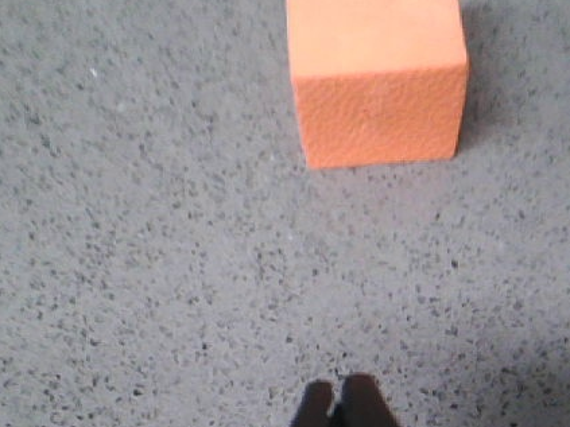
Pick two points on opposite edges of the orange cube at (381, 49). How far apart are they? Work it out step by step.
Actual size: about 5.6 cm
Edges: (290, 55), (464, 44)
Size in pixels = sqrt((464 - 290)^2 + (55 - 44)^2) = 174 px
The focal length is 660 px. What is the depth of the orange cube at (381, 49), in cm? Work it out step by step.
Depth = focal length * actual size / size in pixels = 660 * 5.6 / 174 = 21.2 cm
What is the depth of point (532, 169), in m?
0.26
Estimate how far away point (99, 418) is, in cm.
23.1
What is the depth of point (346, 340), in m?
0.24
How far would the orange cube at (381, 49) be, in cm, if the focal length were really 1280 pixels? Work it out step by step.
Depth = focal length * actual size / size in pixels = 1280 * 5.6 / 174 = 41.2 cm
